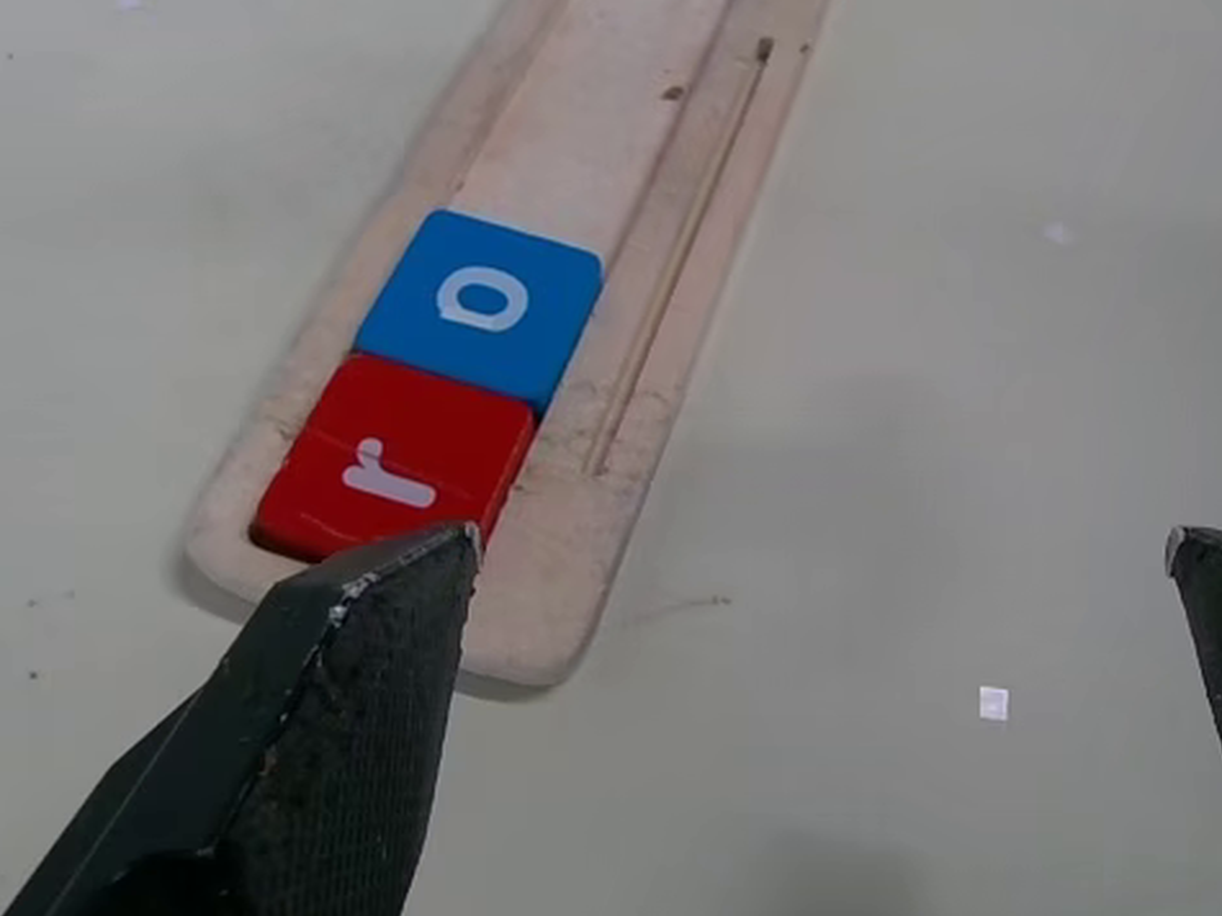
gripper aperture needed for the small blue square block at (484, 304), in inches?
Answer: 1.2 in
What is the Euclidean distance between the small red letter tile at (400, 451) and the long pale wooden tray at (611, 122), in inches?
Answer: Roughly 3.2 in.
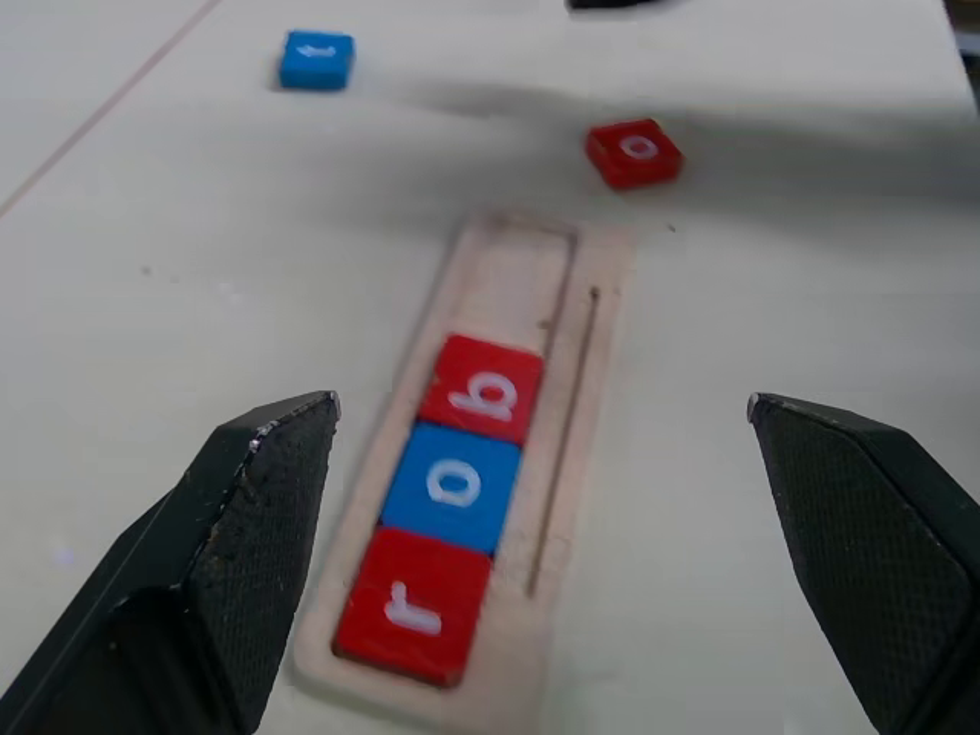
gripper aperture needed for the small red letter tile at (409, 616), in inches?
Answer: 1.2 in
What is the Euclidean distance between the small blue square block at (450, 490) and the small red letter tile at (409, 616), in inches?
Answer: Roughly 1.3 in.
